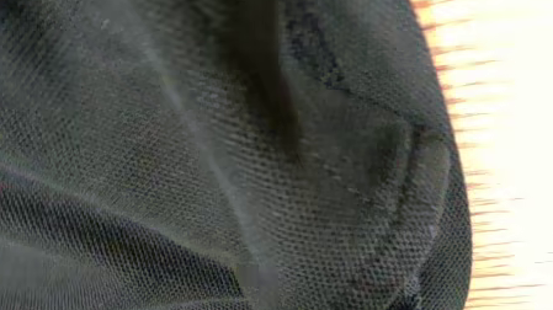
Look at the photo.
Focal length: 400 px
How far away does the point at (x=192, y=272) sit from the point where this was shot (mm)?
100 millimetres

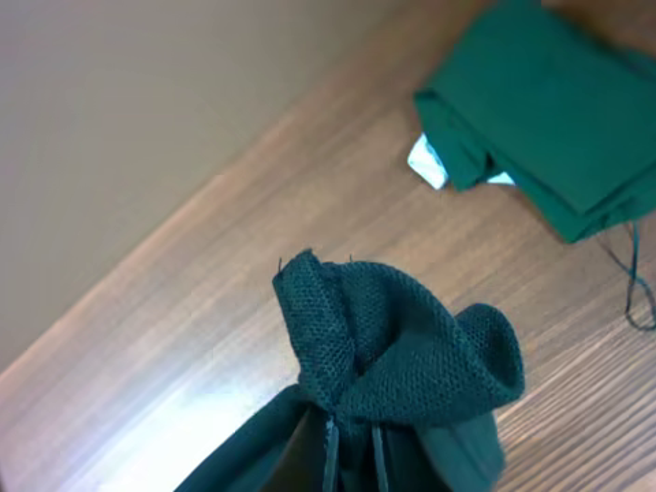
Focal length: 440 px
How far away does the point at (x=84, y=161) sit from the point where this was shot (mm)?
566 millimetres

